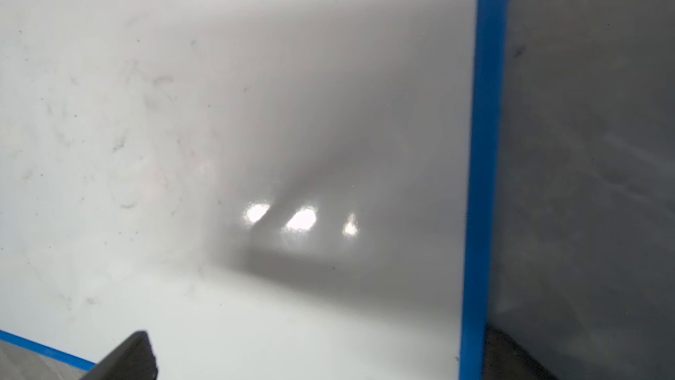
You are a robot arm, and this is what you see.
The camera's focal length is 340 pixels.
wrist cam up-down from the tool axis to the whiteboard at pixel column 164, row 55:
Up by 0.066 m
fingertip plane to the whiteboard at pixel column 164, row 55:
0.049 m
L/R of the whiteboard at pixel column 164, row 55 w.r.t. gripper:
Left
